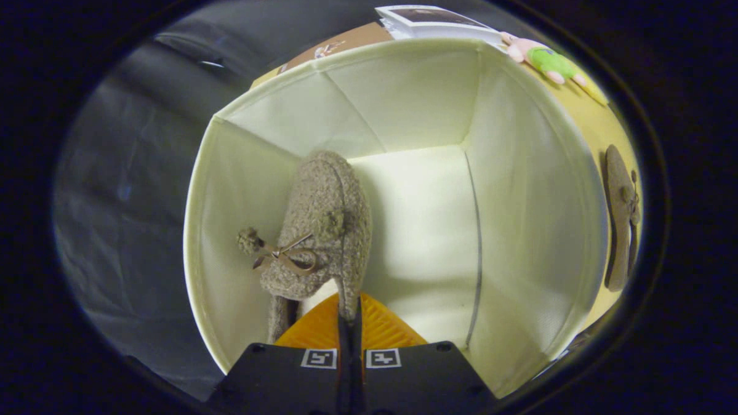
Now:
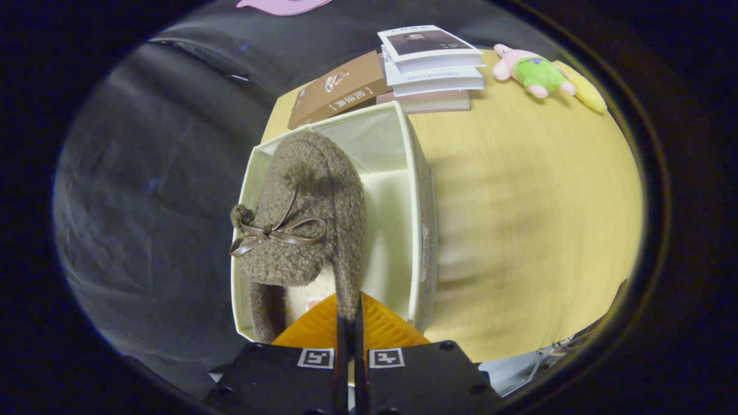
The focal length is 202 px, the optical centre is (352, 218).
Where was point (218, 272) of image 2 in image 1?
hidden
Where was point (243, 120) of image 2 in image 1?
[211, 106]
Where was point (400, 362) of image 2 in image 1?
on the gripper
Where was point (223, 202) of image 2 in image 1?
hidden
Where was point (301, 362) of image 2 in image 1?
on the gripper
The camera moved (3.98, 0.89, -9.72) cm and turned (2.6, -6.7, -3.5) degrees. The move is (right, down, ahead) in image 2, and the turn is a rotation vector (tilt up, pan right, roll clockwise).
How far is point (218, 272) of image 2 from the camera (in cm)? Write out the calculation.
Same point in image 1: hidden, so can't triangulate
Depth ≈ 58.2 cm
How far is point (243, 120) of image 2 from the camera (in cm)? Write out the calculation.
Same point in image 1: (211, 106)
Lens distortion: too large to triangulate
Depth ≈ 63.8 cm
